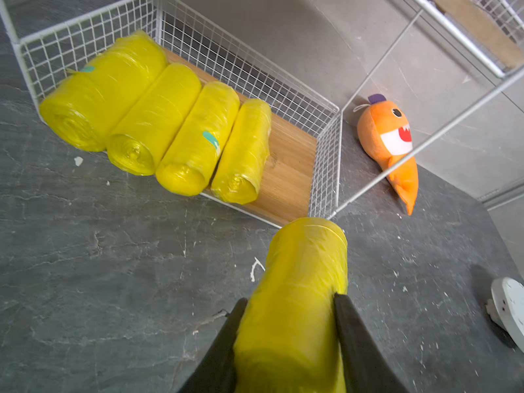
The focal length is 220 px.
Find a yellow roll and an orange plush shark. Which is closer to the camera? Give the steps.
Yellow roll: pixel (93, 97), depth ≈ 19.4 cm
Orange plush shark: pixel (383, 131), depth ≈ 44.0 cm
Comparison: 19.4 < 44.0
Closer: yellow roll
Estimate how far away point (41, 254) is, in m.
0.172
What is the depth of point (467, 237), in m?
0.552
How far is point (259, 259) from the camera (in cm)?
25.9
